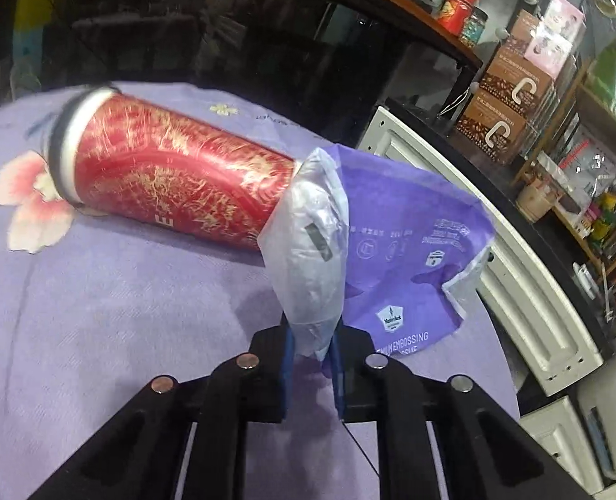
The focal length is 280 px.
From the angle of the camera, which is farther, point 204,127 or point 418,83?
point 418,83

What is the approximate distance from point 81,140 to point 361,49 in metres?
1.218

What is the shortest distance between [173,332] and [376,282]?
0.362ft

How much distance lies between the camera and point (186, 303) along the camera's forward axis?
14.9 centimetres

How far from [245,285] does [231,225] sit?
0.040 m

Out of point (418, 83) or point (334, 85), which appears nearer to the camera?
point (418, 83)

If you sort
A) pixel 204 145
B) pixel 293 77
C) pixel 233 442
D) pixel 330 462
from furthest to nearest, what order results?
pixel 293 77
pixel 204 145
pixel 330 462
pixel 233 442

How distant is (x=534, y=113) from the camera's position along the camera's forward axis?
0.479 m

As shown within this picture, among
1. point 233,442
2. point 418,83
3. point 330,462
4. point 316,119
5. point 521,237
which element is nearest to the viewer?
point 233,442

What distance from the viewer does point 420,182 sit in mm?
116

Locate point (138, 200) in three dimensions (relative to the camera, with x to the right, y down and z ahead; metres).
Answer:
(-0.095, -0.027, 0.135)

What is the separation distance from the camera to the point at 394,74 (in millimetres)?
974

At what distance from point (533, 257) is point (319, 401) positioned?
1.559 ft

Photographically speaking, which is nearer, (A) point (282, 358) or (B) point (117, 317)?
(A) point (282, 358)

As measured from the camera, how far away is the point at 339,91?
1127 mm

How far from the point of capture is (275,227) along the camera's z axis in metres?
0.094

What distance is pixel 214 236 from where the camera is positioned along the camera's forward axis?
0.526 ft

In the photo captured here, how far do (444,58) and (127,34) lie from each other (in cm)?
123.8

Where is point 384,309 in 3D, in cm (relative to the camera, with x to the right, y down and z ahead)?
(4.0, 3.1, 14.0)

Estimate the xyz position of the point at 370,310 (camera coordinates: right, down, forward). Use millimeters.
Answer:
(32, 31, 138)

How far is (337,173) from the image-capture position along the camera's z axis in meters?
0.092

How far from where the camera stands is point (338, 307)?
95mm

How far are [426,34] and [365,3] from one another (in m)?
0.211
